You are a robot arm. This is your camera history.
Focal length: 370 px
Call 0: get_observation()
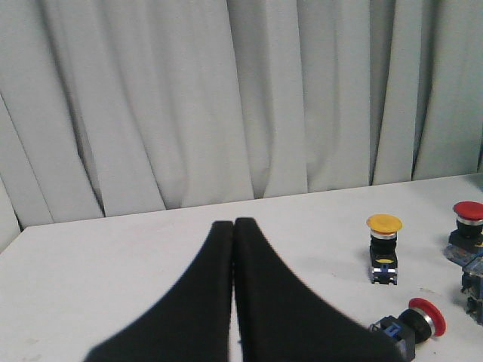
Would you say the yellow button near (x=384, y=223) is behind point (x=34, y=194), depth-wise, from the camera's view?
No
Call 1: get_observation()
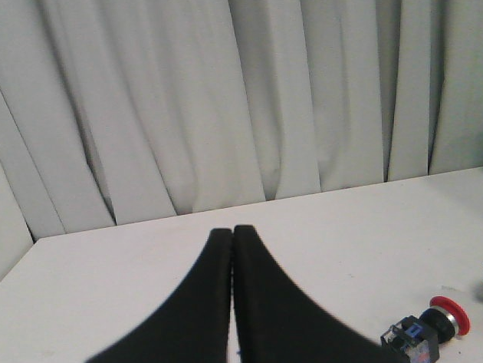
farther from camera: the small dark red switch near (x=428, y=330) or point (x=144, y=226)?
Point (x=144, y=226)
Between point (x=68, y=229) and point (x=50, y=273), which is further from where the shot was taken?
Point (x=68, y=229)
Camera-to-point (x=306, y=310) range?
Around 7.4 centimetres
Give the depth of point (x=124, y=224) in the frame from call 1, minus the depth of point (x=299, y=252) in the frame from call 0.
15.4 centimetres
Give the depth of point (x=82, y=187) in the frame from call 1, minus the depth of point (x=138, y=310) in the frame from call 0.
19.9 centimetres
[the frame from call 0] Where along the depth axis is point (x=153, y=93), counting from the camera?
Around 59.3 centimetres
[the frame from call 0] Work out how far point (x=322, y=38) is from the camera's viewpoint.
Around 59.2 centimetres
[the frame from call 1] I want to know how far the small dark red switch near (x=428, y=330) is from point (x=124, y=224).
Around 52.0 centimetres
